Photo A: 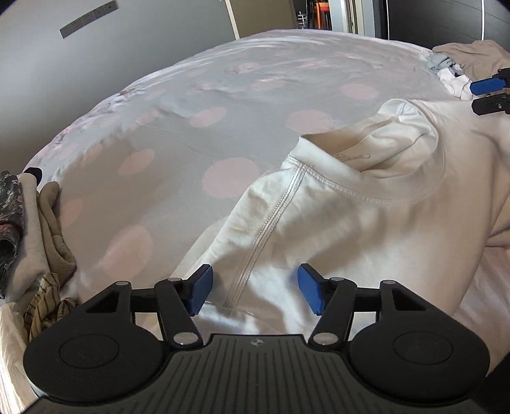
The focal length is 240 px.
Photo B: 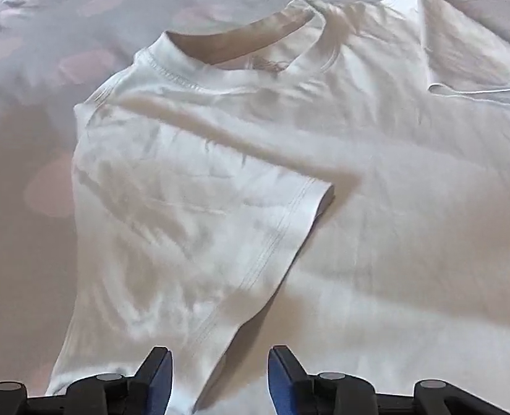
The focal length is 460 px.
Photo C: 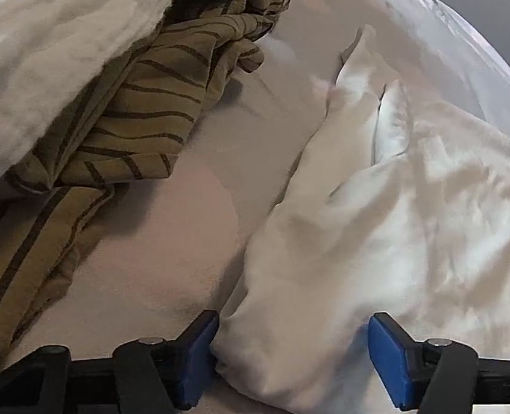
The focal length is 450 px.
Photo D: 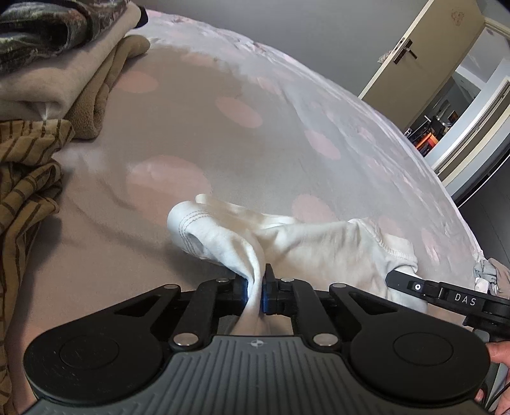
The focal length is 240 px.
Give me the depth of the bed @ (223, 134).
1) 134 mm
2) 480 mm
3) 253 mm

3) 253 mm

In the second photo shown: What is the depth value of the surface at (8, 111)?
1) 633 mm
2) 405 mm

2) 405 mm

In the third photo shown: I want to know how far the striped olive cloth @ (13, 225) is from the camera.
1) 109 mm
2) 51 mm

1) 109 mm

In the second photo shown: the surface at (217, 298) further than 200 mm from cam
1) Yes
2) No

1) Yes

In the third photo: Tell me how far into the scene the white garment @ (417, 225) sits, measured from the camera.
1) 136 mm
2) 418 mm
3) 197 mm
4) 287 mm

3) 197 mm

